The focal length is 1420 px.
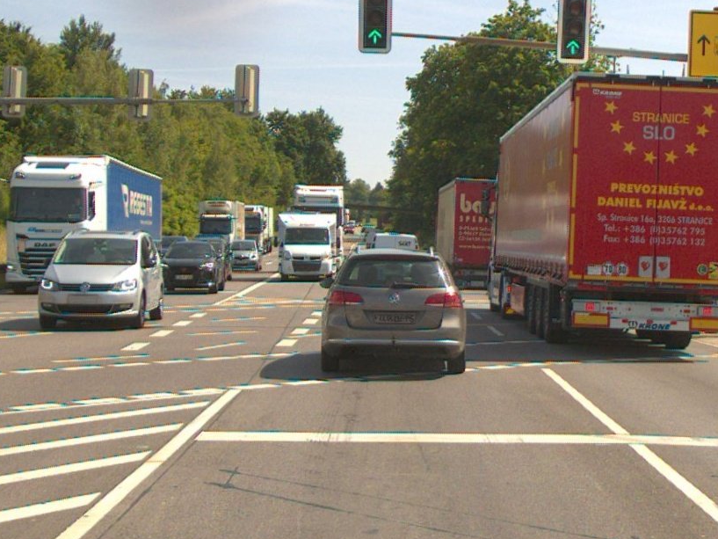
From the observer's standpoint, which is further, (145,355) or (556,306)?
(556,306)

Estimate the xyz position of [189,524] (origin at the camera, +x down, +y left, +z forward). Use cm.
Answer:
(133, 92, 786)

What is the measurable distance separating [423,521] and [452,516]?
235 mm

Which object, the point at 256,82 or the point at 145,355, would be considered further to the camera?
the point at 256,82

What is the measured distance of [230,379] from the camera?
53.2ft

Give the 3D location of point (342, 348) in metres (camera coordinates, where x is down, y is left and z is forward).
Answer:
(0.86, 0.18, 16.23)

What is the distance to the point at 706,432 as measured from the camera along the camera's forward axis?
11.9 meters

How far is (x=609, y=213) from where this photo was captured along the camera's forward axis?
20.2 metres

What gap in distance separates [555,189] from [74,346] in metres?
7.81

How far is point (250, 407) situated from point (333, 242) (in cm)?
4319

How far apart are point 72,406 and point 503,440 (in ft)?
14.6

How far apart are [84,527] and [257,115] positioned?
3102 centimetres

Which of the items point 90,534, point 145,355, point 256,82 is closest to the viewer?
point 90,534

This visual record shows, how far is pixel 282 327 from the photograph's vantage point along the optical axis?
85.6ft

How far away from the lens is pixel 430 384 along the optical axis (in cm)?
1581

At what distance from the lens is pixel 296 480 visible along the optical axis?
932 centimetres

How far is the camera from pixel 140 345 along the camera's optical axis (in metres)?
21.5

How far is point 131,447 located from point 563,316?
1275 centimetres

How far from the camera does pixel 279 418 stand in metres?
12.9

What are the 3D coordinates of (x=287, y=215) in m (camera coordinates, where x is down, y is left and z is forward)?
(-2.05, 2.81, 56.74)

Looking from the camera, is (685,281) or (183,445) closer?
(183,445)

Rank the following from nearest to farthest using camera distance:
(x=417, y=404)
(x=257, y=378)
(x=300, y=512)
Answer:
(x=300, y=512) < (x=417, y=404) < (x=257, y=378)

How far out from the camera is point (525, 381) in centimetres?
1629
